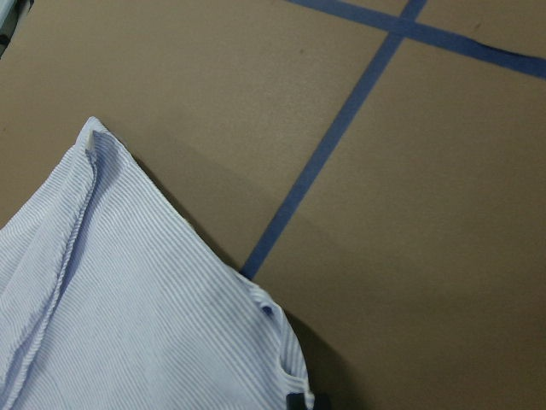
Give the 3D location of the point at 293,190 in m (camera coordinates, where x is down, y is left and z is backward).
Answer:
(-0.008, -0.012, -0.234)

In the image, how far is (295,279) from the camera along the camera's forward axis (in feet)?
0.720

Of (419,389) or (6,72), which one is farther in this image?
(6,72)

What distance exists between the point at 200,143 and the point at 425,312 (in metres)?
0.178

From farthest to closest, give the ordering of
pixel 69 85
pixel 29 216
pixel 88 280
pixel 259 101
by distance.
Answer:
pixel 69 85 → pixel 29 216 → pixel 88 280 → pixel 259 101

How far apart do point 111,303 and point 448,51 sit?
0.855ft

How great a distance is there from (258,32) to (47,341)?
271 mm

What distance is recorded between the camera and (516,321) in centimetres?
17.0

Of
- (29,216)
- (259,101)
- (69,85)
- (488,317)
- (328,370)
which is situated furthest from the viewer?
(69,85)

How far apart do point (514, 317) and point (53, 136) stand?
1.223 feet

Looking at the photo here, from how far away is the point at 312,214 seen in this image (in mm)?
225

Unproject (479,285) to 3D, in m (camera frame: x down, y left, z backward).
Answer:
(0.037, -0.094, -0.179)

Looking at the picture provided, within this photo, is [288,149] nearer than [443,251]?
No

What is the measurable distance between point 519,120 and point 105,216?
0.874 feet

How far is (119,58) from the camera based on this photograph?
0.340 meters

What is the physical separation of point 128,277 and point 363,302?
0.519ft

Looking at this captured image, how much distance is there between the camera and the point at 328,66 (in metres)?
0.244

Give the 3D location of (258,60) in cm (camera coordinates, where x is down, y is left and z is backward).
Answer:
(-9.8, 1.1, -27.0)

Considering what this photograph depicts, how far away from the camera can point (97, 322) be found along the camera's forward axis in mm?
271

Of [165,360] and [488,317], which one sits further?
[165,360]

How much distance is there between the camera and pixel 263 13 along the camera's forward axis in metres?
0.278

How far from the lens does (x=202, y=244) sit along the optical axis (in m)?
0.247

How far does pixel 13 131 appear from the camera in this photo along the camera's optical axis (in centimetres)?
38.9
